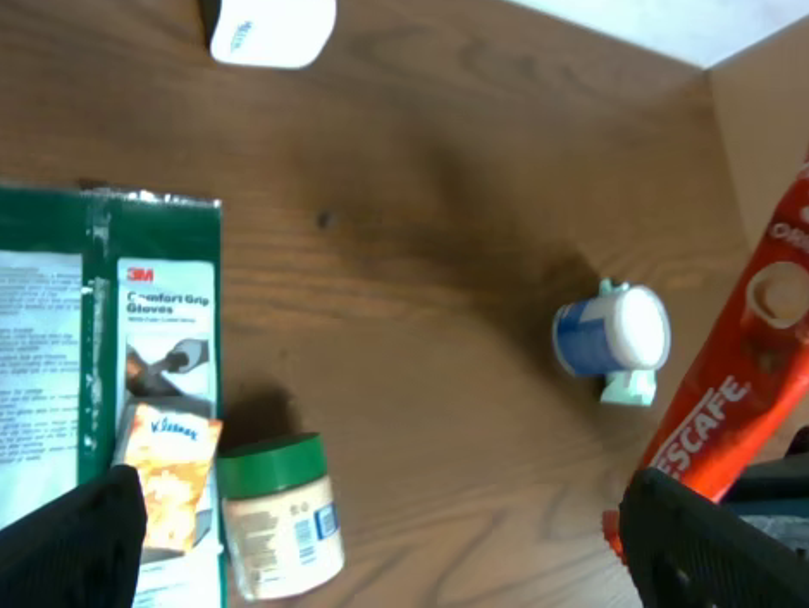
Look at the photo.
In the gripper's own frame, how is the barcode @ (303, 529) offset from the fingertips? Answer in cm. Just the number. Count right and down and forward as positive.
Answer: -4.7, 18.7, 15.8
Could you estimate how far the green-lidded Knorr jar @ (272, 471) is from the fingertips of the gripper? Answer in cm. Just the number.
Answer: 24.5
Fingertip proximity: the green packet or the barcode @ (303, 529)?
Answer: barcode
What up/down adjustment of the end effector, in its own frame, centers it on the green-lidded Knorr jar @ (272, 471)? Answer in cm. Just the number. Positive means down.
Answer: 15.8
